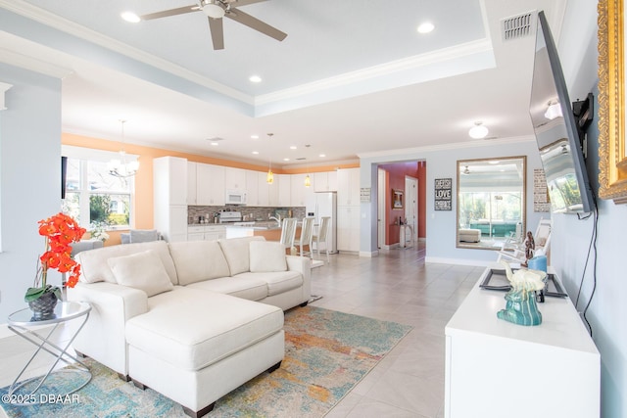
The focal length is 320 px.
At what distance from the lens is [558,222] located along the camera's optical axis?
8.57 feet

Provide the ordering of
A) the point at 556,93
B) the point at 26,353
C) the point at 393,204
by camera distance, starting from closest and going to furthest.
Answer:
the point at 556,93 < the point at 26,353 < the point at 393,204

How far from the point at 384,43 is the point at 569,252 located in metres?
2.38

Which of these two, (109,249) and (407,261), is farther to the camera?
(407,261)

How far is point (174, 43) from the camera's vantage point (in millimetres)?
3189

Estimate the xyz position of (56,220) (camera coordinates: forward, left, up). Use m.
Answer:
(2.05, 1.62, -0.07)

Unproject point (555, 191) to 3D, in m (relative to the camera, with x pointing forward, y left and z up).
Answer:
(1.72, -1.28, 0.09)

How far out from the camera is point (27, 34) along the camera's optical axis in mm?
2639

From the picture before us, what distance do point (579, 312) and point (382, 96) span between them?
298cm

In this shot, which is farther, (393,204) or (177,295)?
(393,204)

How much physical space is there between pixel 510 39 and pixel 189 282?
140 inches

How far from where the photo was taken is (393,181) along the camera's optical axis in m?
9.77

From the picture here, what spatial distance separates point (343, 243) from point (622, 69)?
8054 mm

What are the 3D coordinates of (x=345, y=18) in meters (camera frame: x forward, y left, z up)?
(2.74, -0.27, 1.61)

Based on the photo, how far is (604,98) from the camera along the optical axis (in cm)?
89

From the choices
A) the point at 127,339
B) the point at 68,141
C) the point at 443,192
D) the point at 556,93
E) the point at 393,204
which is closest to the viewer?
the point at 556,93

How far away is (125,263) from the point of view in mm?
2537

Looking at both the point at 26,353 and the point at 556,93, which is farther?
the point at 26,353

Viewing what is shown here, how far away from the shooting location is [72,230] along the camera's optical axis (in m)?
2.11

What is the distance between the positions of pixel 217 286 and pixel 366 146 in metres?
4.89

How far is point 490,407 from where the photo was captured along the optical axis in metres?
1.15

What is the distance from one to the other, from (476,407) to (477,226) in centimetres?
615

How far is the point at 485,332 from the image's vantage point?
119 cm
